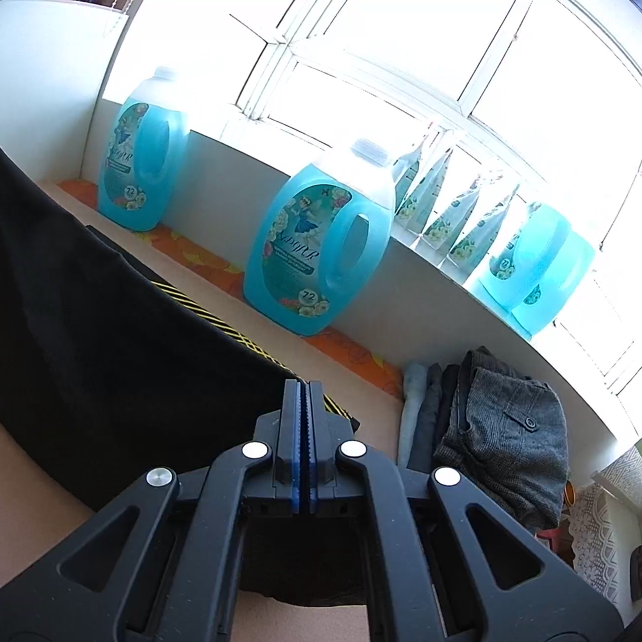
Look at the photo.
Query: Counting pixel columns from the left edge, does the orange flowered cloth at (220,272) come before the middle column?
Result: Yes.
Query: If this photo were mirrored left to right, would the part of the orange flowered cloth at (220,272) end up on the right half?
Result: Yes.
